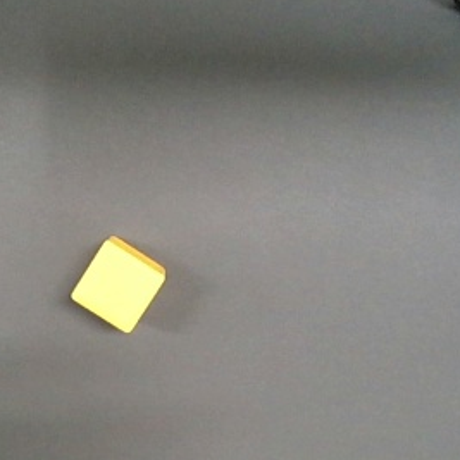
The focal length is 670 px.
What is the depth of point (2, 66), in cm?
50.4
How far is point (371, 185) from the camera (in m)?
0.507
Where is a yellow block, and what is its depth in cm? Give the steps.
Location: (116, 290)
Edges: (98, 316), (140, 251)
Size in pixels = sqrt((140 - 98)^2 + (316 - 251)^2) = 77 px
True size ≈ 5.5 cm
Distance = focal length * true size / size in pixels = 670 * 5.5 / 77 = 47.9 cm
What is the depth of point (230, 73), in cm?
49.9
